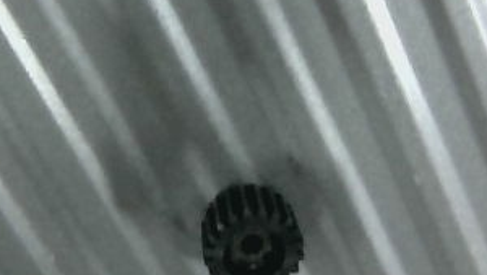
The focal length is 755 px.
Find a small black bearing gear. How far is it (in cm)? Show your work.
Pixel: (249, 241)
Edge pixels: (200, 239), (302, 239)
Span in the image = 302 - 200 = 102 px
True span ≈ 2.2 cm
Distance from the camera = focal length * true span / span in the image = 755 * 2.2 / 102 = 16.3 cm
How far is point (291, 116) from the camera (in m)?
0.165
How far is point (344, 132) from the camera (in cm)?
16.8
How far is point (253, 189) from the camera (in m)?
0.167
